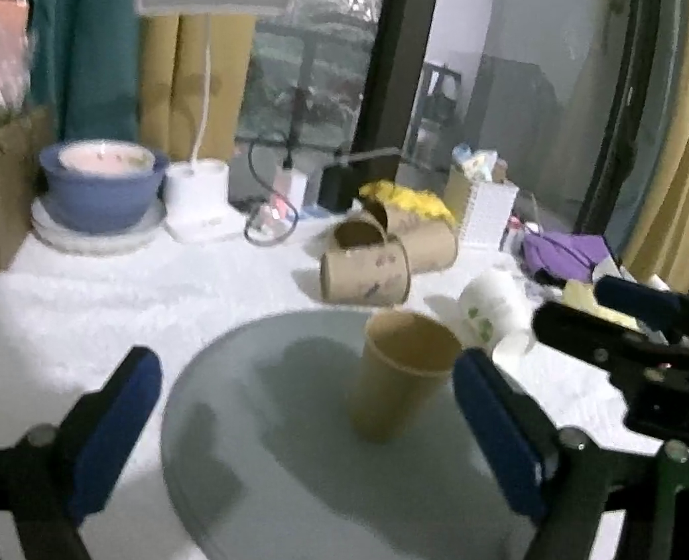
Input: So how far is the spot at (572,205) from the spot at (138,162)? [millimeters] Just the number.
Output: 1244
Input: how far away is the spot at (157,76) from the spot at (172,251)
[millimeters] Just the number.
Output: 222
Input: Is the gap between the camera and the spot at (239,30) smaller than 200 millimetres? Return a boolean.
Output: False
Input: Of the spot at (73,444) and the spot at (138,162), which is a longer way from the camera?
Output: spot at (138,162)
